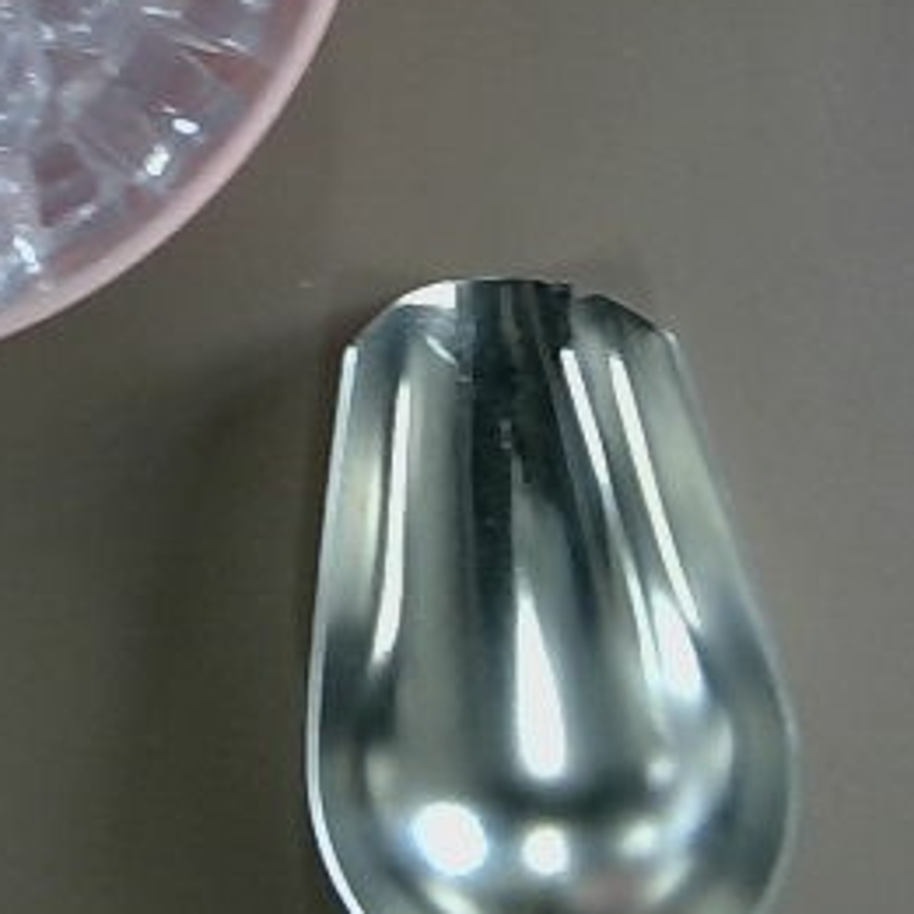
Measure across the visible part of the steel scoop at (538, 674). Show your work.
Real size: about 9.6 cm
Edges: (313, 674), (775, 674)
Size in pixels = 775 - 313 = 462 px
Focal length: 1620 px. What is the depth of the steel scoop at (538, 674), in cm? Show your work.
Distance from the camera = focal length * real size / size in pixels = 1620 * 9.6 / 462 = 33.7 cm
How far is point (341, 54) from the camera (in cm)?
36.8
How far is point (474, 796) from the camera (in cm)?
34.2
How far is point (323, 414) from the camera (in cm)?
36.7
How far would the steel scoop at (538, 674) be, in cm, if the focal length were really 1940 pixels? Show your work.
Distance from the camera = focal length * real size / size in pixels = 1940 * 9.6 / 462 = 40.3 cm
